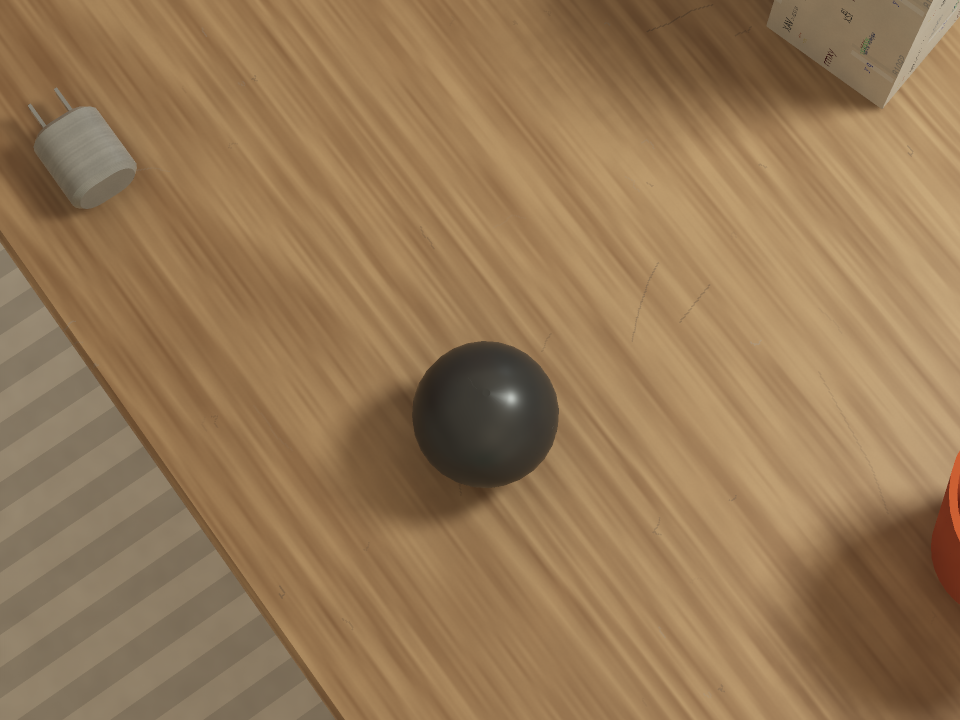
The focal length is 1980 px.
- the spot at pixel (691, 11) or the ball at (485, 414) farther away: The spot at pixel (691, 11).
- the ball at (485, 414) → the charger at (83, 155) length: 20.4 centimetres.
- the charger at (83, 155) z-depth: 80.4 centimetres.
